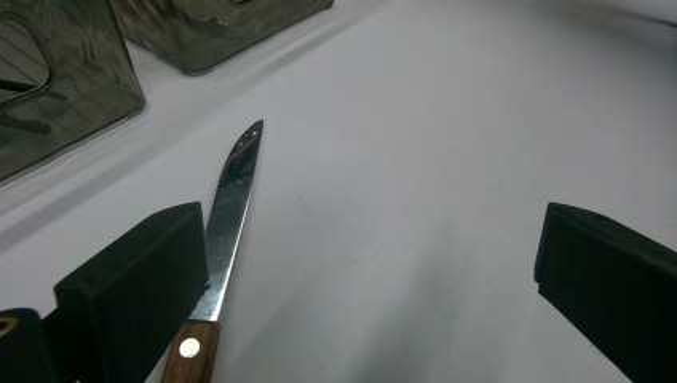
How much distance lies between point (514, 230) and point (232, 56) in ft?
0.635

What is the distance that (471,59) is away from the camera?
0.259m

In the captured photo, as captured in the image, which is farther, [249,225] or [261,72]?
[261,72]

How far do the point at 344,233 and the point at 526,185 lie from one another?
0.339 feet

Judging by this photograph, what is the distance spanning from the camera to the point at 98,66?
152 mm

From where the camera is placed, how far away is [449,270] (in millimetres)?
144

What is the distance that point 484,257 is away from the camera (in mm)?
150

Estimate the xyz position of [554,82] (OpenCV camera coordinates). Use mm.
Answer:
(159, -81, 252)

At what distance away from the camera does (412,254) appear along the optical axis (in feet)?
0.483

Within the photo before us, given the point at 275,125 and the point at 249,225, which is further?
the point at 275,125

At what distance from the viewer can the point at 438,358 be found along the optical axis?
121 millimetres

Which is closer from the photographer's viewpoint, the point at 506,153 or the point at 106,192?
the point at 106,192

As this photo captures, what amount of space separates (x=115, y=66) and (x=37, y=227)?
77mm

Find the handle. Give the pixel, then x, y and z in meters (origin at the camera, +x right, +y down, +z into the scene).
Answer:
(190, 356), at (-0.047, 0.053, 0.110)

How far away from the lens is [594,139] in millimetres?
214

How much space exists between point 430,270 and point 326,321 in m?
0.048

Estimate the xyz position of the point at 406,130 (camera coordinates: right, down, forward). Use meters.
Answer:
(0.039, -0.035, 0.198)

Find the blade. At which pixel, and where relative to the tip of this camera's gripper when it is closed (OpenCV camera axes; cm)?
[232,205], offset (-5.6, -0.2, 3.7)

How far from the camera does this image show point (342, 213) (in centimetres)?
15.6
